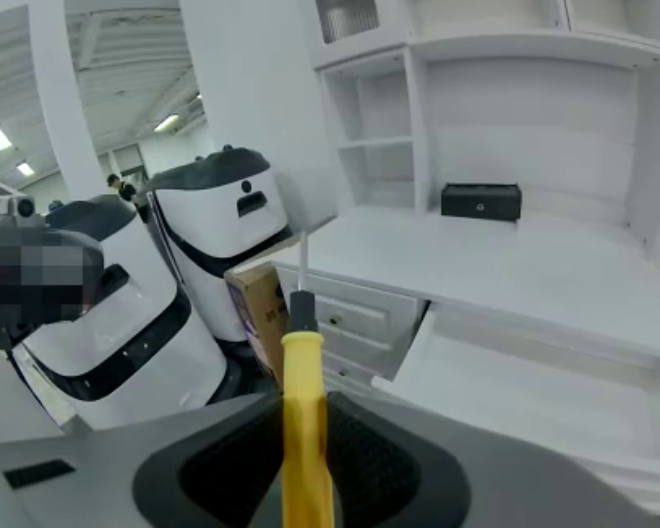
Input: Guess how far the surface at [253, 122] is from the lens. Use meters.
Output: 1.223 meters
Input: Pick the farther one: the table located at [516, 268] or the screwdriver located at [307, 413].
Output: the table
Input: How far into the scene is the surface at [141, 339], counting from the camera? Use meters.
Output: 0.622 meters
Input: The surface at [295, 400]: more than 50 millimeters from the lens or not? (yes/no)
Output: yes
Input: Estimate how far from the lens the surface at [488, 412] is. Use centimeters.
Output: 33.1 centimeters
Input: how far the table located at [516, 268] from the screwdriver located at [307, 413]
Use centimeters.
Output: 53.7 centimeters
